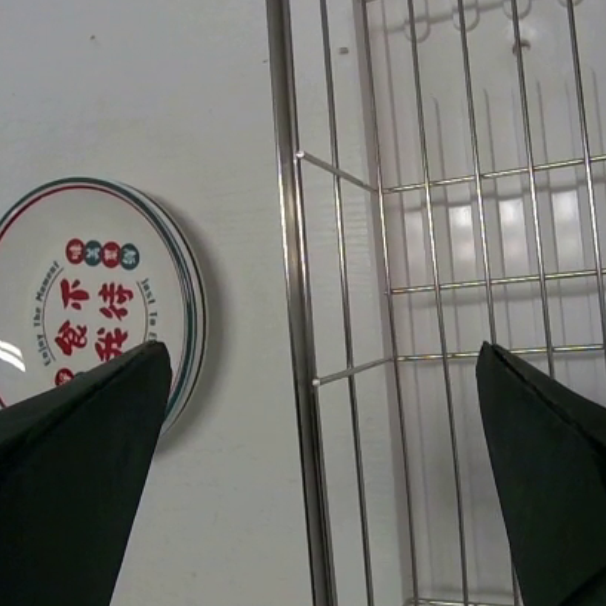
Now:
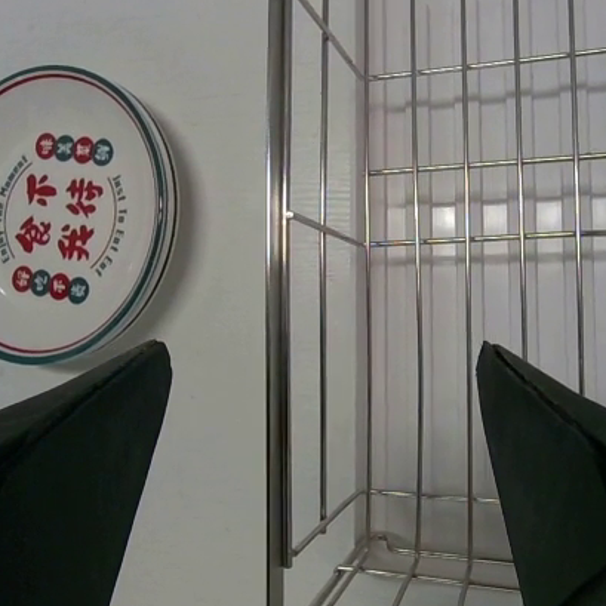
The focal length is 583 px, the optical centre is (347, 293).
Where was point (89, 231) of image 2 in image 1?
[123, 334]
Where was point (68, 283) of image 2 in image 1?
hidden
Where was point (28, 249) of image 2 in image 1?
[68, 352]
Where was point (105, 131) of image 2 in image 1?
[130, 236]
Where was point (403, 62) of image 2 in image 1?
[415, 156]
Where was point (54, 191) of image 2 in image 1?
[86, 295]
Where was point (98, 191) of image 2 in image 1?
[128, 295]
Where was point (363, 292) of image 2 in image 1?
[393, 386]
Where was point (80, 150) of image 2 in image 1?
[108, 255]
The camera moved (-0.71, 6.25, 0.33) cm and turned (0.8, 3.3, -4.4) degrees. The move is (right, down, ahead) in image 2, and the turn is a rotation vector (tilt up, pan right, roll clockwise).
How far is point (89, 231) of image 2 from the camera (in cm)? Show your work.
Same point in image 1: (123, 334)
Lens distortion: small
Corrected for the turn = (123, 334) rotated by (-0.8, -3.3, 4.4) degrees = (80, 324)
Disparity in y = 324 - 231 = 93 px
Pixels from centre = 324 - 293 = 31 px
Depth = (focal length * move down - pixels from centre * move ahead) / disparity = (583 * 6.25 - 31 * 0.33) / 93 = (3643.75 - 10.23) / 93 = 3633.52 / 93 = 39.1 cm
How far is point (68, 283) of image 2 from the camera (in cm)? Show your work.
Same point in image 1: hidden, so can't triangulate
Depth ≈ 39.3 cm
